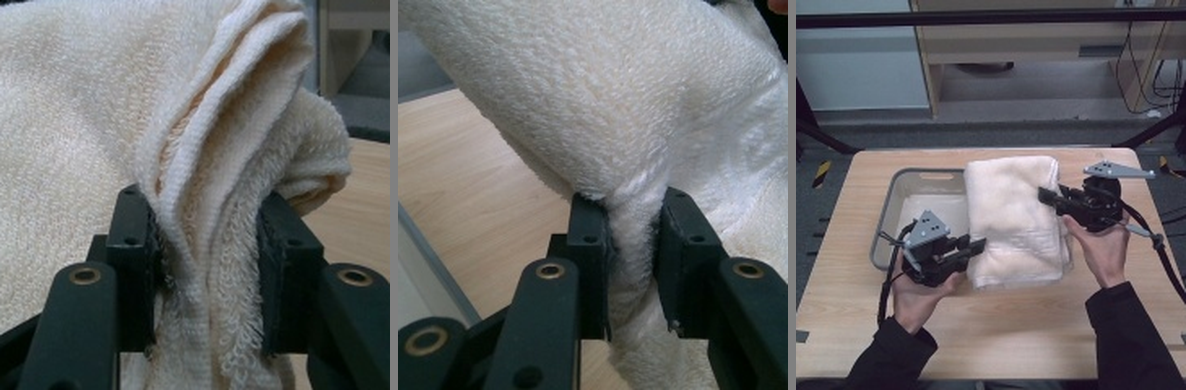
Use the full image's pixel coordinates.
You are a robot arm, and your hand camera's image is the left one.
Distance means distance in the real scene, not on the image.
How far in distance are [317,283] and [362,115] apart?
151.3 cm

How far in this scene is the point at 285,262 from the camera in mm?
77

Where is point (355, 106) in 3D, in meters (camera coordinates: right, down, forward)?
(0.594, -0.331, 1.497)

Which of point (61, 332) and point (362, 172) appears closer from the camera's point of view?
point (61, 332)

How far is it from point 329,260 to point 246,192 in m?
0.292

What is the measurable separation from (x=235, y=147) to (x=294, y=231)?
0.90 inches

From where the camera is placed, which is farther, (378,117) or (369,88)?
(369,88)

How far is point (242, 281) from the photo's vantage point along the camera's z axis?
8.9cm

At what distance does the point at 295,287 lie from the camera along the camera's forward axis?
79mm

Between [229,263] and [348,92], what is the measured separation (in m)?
1.650

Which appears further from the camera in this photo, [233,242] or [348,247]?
[348,247]

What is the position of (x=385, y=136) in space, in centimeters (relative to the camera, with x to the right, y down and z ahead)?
(64.0, -19.7, 136.6)

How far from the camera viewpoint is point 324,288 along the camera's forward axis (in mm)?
73

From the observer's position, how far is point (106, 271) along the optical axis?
0.072 meters

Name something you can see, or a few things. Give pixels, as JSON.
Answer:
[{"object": "towel", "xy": [6, 174]}]

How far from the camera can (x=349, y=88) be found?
1591 millimetres

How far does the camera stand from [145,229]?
80 mm

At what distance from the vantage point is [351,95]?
154.5 centimetres
